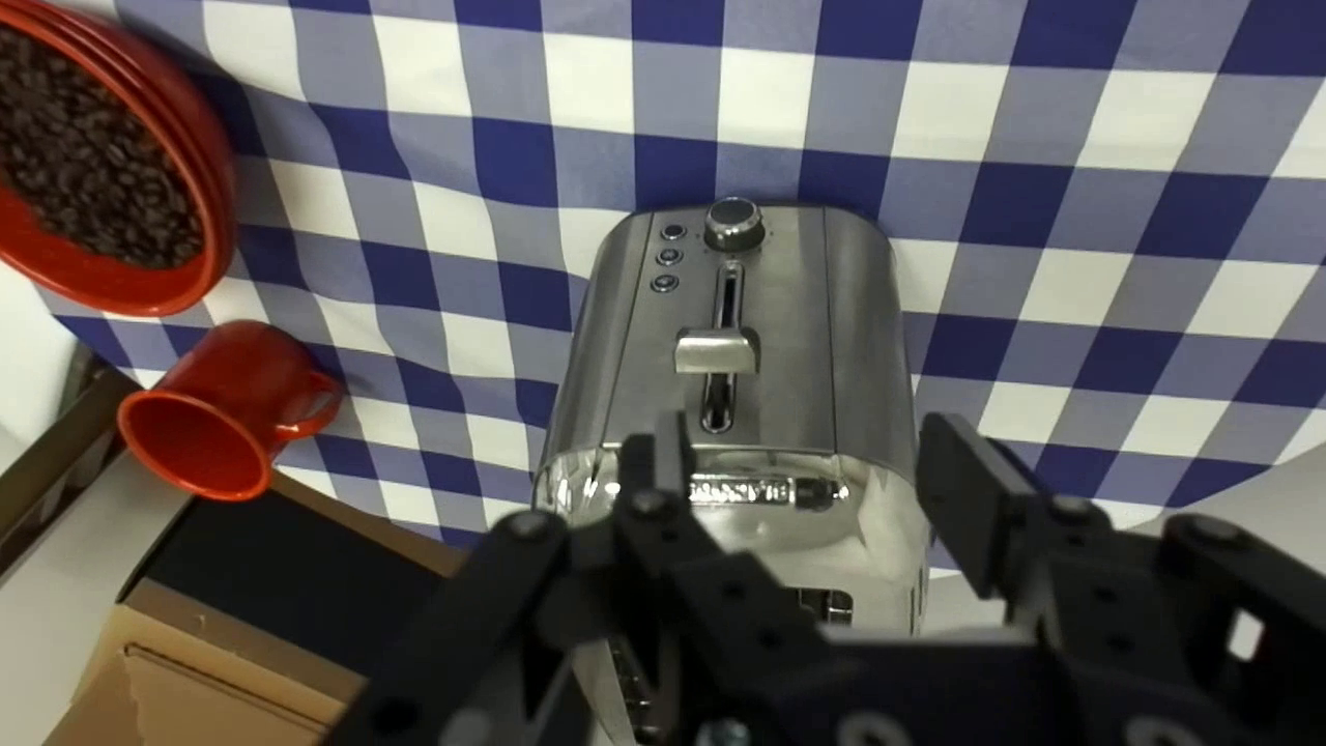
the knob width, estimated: 25 mm
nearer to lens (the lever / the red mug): the lever
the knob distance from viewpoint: 317 mm
